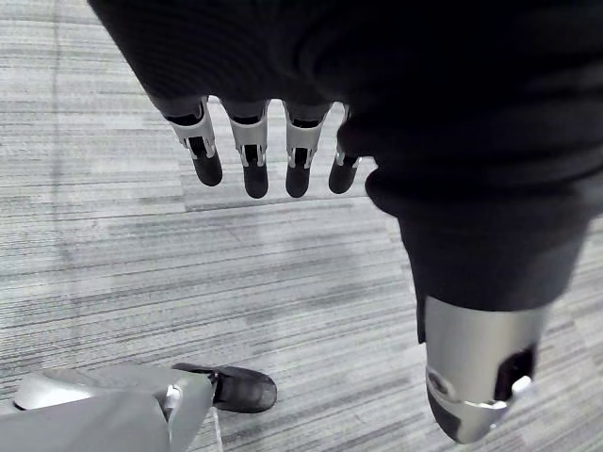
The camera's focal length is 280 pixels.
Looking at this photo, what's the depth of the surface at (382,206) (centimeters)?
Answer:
It's about 7.9 centimeters away.
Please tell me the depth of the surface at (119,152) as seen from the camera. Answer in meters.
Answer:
The surface at (119,152) sits about 0.582 meters away.
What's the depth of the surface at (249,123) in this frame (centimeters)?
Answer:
Looks like 11.7 centimeters.
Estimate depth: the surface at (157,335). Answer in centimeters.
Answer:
48.8 centimeters.
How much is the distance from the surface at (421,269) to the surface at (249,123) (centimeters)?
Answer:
Roughly 9.2 centimeters in a straight line.
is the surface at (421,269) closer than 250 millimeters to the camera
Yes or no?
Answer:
Yes
